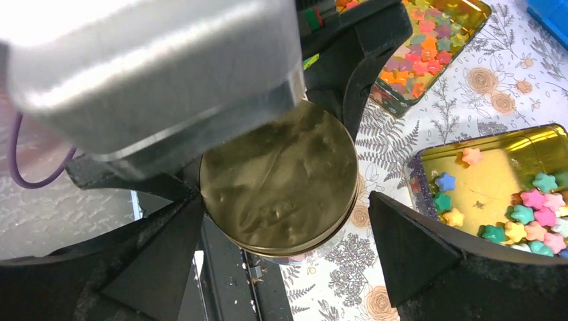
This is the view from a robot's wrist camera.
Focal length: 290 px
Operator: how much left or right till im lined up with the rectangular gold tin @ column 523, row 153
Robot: right by 304 millimeters
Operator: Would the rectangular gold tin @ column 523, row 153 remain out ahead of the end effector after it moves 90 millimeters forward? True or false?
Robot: true
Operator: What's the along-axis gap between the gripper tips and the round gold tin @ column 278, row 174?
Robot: around 6 millimeters
